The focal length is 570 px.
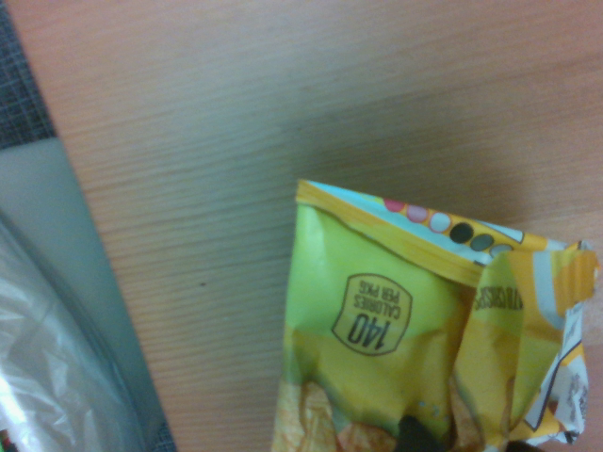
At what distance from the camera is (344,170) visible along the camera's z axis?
14.8 centimetres

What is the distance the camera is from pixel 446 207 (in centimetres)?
14.7
